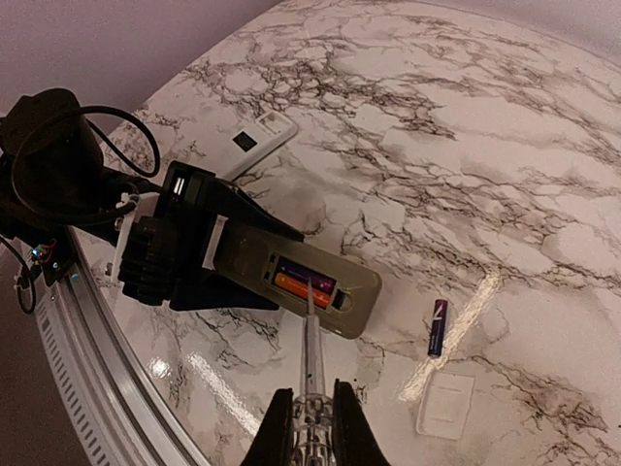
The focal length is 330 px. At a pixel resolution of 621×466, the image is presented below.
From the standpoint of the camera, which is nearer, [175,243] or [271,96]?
[175,243]

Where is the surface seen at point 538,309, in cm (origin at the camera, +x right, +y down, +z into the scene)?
(18.5, 6.1, 21.3)

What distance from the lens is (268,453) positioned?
0.06 metres

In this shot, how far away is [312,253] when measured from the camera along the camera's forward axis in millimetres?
223

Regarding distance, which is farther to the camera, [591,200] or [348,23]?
[348,23]

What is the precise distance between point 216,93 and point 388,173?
1.087ft

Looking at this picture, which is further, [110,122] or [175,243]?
[110,122]

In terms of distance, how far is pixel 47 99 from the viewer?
161 mm

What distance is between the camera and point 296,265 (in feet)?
0.74

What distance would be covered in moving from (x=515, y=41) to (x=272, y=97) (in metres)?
0.39

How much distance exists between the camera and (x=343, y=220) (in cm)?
30.8

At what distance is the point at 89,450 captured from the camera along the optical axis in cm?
24.7

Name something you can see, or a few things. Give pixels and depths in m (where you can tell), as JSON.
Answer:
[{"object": "thin pick", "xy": [310, 339]}, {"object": "dark blue battery", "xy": [440, 328], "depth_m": 0.226}, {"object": "white cover", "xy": [441, 403], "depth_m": 0.203}]

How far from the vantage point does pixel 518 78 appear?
1.122 feet

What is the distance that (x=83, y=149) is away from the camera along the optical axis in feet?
0.58

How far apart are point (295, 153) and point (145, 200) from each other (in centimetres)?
21.0

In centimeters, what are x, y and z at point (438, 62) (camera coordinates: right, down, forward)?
(18.5, -23.0, 39.4)

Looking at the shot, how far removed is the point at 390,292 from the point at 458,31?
43.7 centimetres
